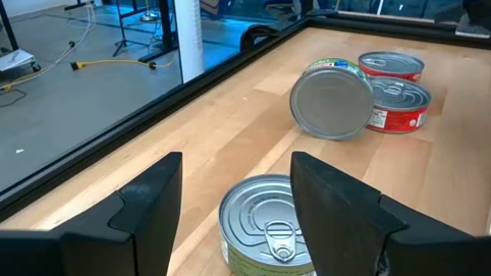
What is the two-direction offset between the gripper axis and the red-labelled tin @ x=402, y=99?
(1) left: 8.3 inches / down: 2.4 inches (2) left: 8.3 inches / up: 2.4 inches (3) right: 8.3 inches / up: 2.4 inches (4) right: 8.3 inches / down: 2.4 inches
4
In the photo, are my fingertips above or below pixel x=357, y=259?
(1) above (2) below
1
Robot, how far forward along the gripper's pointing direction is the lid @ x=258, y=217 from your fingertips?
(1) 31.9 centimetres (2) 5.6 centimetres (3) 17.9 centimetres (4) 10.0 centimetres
4
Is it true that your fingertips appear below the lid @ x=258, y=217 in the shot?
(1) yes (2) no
2
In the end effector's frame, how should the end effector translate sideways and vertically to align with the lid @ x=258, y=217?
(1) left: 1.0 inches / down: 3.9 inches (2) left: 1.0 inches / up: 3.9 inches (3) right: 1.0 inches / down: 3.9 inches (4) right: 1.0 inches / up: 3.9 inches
3
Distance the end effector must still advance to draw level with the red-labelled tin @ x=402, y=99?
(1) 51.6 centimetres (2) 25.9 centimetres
2
